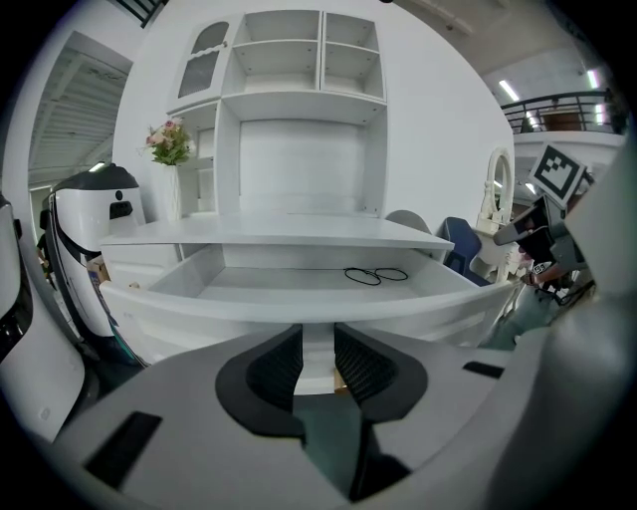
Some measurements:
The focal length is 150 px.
how far is it the point at x=356, y=118 to the point at x=232, y=323
Options: 934 mm | 277 mm | 1713 mm | 509 mm
Answer: 934 mm
how far is it the point at x=284, y=321 to the point at x=344, y=375
Options: 121 mm | 32 mm | 62 mm
Answer: 62 mm
how far is it the point at x=326, y=214 to the point at x=349, y=349
Options: 361 mm | 601 mm | 216 mm | 1002 mm
Answer: 601 mm
Distance from camera: which is greater, the point at x=432, y=195 or the point at x=232, y=323?
Options: the point at x=432, y=195 | the point at x=232, y=323
Answer: the point at x=432, y=195
Say the depth of the point at x=284, y=321.
Options: 112 mm | 76 mm
Answer: 112 mm
For this image, is the camera closer to the point at x=349, y=349 or not, when compared with the point at x=356, y=118?
Options: Yes | No
Answer: Yes
What's the distance from my viewpoint to the point at x=326, y=214?
Options: 644 mm | 1348 mm
Answer: 644 mm
Depth of the point at x=344, y=375 from the viewer?
Options: 30 mm | 93 mm | 53 mm | 17 mm
Answer: 93 mm
